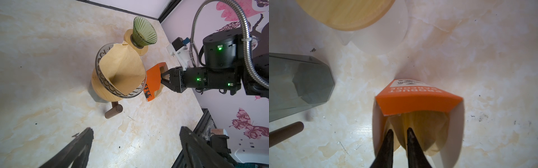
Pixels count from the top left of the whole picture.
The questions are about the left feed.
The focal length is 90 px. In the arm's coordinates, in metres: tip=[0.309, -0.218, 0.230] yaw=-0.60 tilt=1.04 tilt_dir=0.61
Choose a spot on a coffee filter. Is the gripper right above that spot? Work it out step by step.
Coffee filter: pixel (123, 67)
Where the gripper would land: (93, 132)
Offset right in the picture ≈ 0.018 m
Offset up in the picture ≈ 0.130 m
Picture right, in the arm's axes = (cos(yaw), sin(yaw)) = (cos(-0.60), sin(-0.60)) = (0.825, -0.565)
Picture up, in the arm's axes = (-sin(yaw), cos(yaw)) = (0.565, 0.825)
Move = offset right × picture right + offset up × picture up = 0.018 × (0.825, -0.565) + 0.130 × (0.565, 0.825) = (0.088, 0.097) m
Goal = tip + move = (0.309, -0.218) + (0.088, 0.097) = (0.397, -0.121) m
Distance to move = √(0.088² + 0.097²) = 0.131 m
Lined up (within 0.02 m)? 0.131 ≥ 0.02, so no
